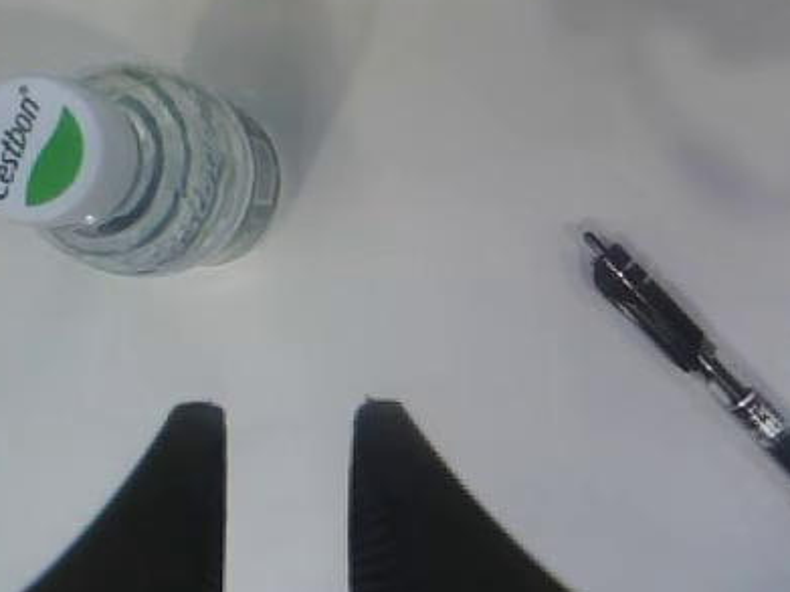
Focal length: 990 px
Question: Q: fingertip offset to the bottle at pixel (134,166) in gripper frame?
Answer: 3.3cm to the left, 0.4cm up, 10.7cm forward

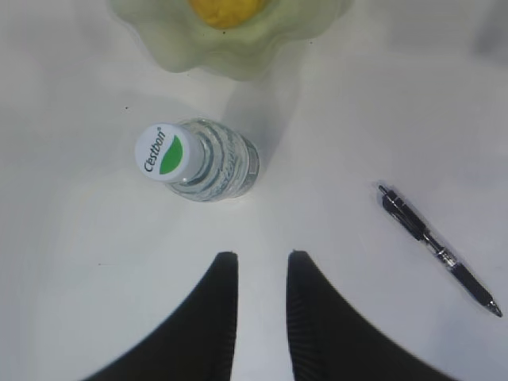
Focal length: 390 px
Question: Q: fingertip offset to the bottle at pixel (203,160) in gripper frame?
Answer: 3.2cm to the left, 0.2cm up, 10.9cm forward

